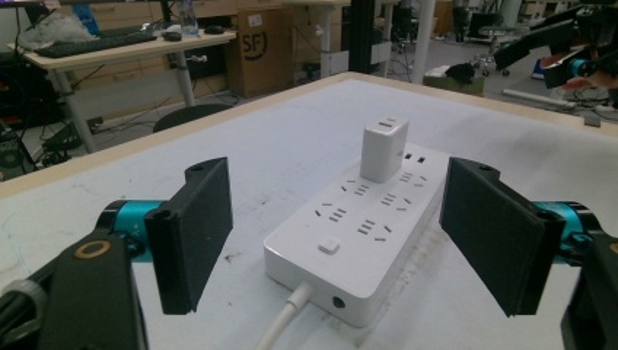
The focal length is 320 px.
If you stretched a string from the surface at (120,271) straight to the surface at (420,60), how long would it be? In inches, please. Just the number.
102.8

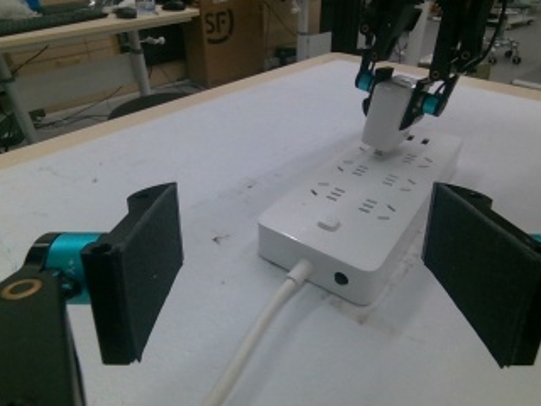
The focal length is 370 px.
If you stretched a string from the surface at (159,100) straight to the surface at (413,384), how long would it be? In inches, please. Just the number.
46.2

